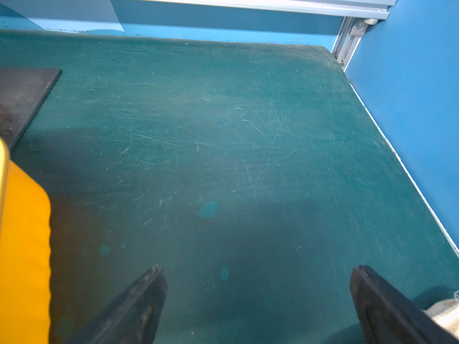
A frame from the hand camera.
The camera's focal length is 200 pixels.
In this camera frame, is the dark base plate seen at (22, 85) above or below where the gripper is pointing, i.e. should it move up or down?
up

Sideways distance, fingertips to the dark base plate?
28.8 cm left

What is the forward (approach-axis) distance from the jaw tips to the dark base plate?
19.4 cm

